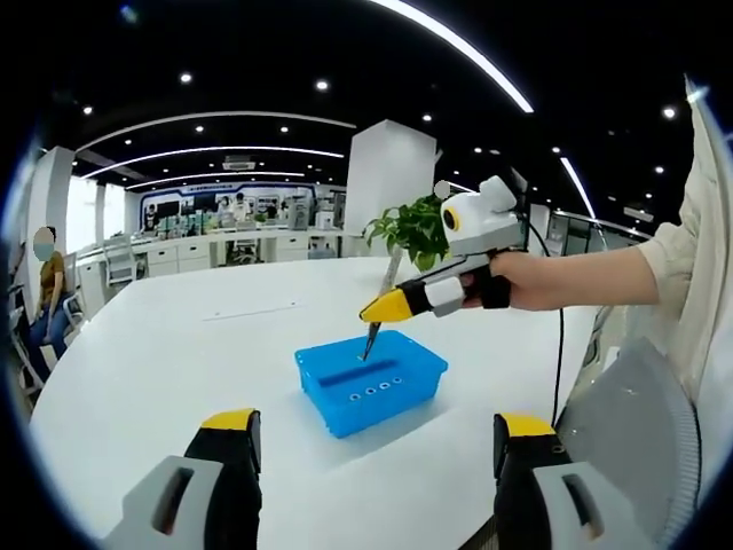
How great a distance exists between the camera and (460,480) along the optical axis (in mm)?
177

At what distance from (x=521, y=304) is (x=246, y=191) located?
5.613 meters

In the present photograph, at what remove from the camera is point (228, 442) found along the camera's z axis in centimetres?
6.6

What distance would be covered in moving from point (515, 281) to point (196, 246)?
2.584 meters

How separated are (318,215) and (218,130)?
101.15 inches

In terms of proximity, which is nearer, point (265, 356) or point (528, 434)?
point (528, 434)

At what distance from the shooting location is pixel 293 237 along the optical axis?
2.549m

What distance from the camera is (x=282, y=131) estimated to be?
326.7 cm

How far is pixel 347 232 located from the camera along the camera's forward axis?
10.013 ft

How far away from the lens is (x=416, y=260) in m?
0.758

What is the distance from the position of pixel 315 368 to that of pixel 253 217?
4995 millimetres

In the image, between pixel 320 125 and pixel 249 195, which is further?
pixel 249 195

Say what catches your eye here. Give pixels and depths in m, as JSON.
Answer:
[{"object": "container", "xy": [378, 415], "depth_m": 0.243}]

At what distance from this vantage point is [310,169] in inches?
184.02

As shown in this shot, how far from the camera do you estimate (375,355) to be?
35.9cm

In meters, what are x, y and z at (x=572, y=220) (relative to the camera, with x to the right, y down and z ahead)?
(4.254, -1.713, 3.936)

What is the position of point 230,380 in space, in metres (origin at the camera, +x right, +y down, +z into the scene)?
(-0.213, 0.118, 0.280)

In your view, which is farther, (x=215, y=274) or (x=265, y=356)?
(x=215, y=274)
